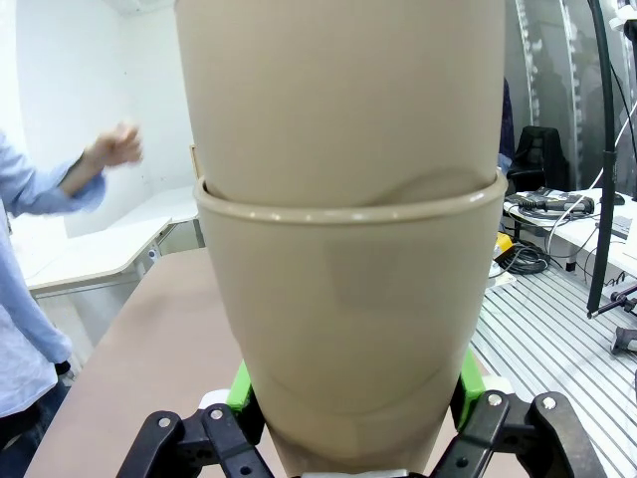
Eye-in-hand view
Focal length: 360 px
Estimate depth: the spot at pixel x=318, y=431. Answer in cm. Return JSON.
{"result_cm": 8.9}
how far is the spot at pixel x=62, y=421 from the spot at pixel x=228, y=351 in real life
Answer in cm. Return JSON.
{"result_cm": 28.6}
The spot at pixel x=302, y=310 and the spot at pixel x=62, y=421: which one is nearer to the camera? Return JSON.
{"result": "spot at pixel x=302, y=310"}
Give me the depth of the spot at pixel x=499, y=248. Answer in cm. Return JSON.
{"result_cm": 92.5}
